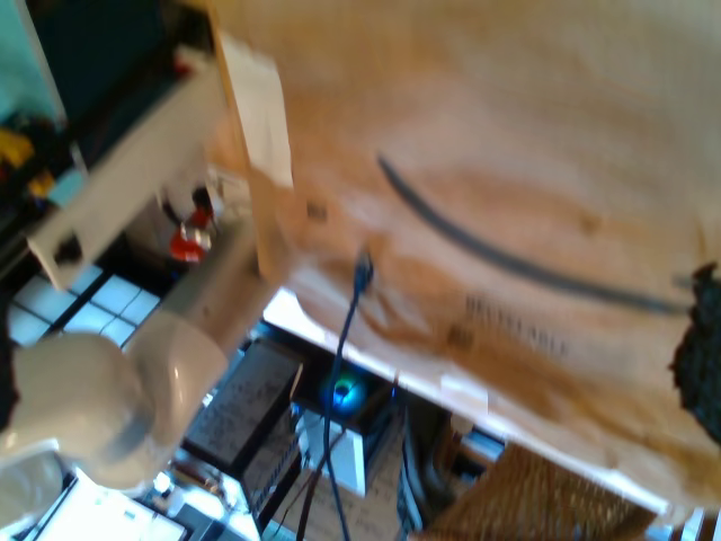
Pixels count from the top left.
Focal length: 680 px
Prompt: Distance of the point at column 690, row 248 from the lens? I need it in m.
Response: Depth: 0.436 m.

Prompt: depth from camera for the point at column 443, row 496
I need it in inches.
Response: Somewhere near 77.4 in.

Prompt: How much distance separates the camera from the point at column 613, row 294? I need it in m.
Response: That's 0.499 m.

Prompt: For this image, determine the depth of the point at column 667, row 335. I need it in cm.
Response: 50.1 cm or so.

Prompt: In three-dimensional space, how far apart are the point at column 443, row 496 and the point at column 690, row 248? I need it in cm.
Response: Around 166.3 cm, point to point.

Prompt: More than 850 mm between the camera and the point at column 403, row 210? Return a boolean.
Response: false

